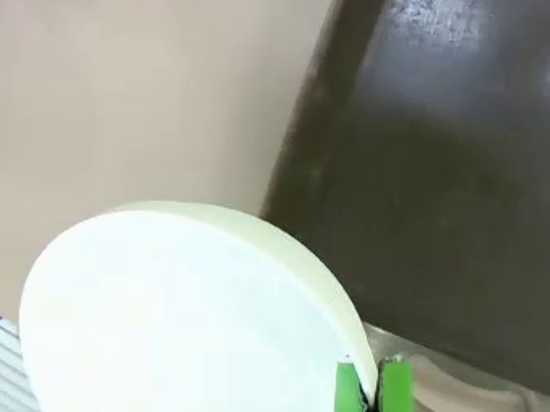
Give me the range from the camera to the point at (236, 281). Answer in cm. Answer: I'd say 15.8 centimetres.
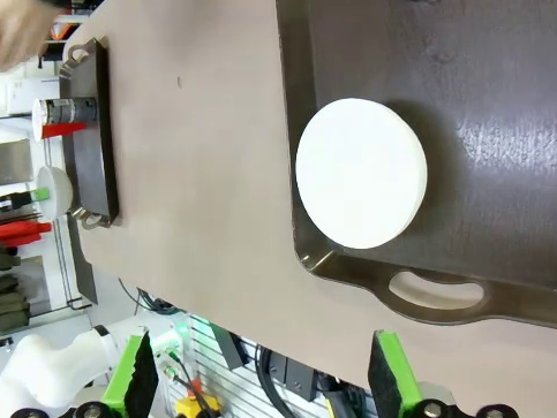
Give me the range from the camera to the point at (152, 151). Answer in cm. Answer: I'd say 65.4 centimetres.
